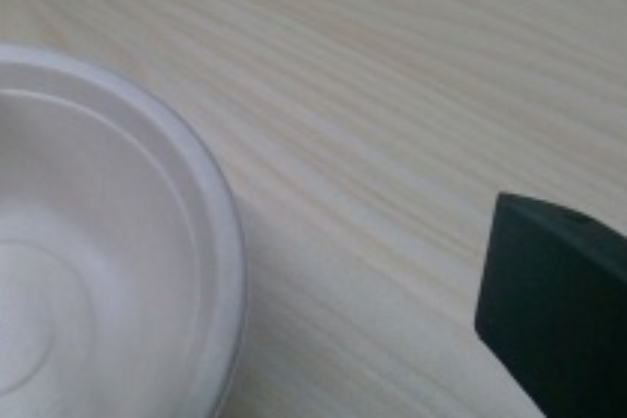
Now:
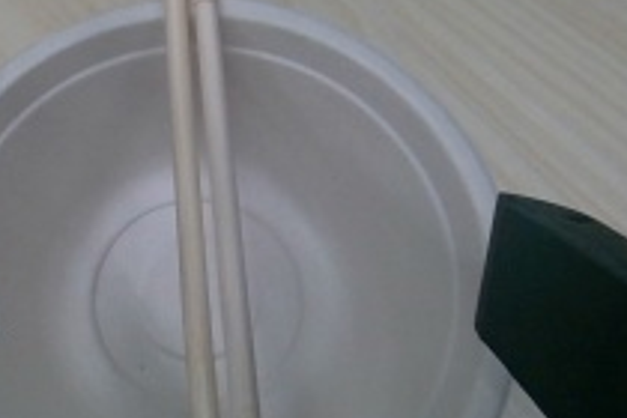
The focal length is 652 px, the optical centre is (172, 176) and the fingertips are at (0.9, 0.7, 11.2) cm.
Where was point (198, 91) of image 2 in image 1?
out of view
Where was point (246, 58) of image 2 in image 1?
out of view
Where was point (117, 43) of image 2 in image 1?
out of view
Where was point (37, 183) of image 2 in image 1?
out of view
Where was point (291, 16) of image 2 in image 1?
[28, 51]
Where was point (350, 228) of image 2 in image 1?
[125, 240]
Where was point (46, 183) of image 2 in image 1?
out of view
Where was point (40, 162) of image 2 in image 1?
out of view
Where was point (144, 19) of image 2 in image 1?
out of view
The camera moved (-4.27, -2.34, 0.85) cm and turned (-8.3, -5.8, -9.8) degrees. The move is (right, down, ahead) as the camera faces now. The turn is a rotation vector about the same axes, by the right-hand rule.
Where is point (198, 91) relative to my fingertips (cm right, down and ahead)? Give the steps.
In image 1: out of view, so can't triangulate
Depth ≈ 15.8 cm
Right of the camera = (x − centre x) × depth ÷ focal length = (198 − 172) × 15.8 ÷ 652 = 0.6 cm
Down from the camera = (y − centre y) × depth ÷ focal length = (91 − 176) × 15.8 ÷ 652 = -2.1 cm
Offset = (right, down, depth) − fingertips = (0.6, -2.1, 15.8) − (0.9, 0.7, 11.2) = (-0.3, -2.8, 4.6) cm
Would closing now pinch that exact spot? no
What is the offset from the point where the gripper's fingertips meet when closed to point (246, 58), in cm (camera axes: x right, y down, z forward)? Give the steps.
In image 1: out of view, so can't triangulate
Depth ≈ 16.8 cm
Right of the camera = (x − centre x) × depth ÷ focal length = (246 − 172) × 16.8 ÷ 652 = 1.9 cm
Down from the camera = (y − centre y) × depth ÷ focal length = (58 − 176) × 16.8 ÷ 652 = -3.0 cm
Offset = (right, down, depth) − fingertips = (1.9, -3.0, 16.8) − (0.9, 0.7, 11.2) = (1.0, -3.7, 5.6) cm
Would closing now pinch that exact spot? no
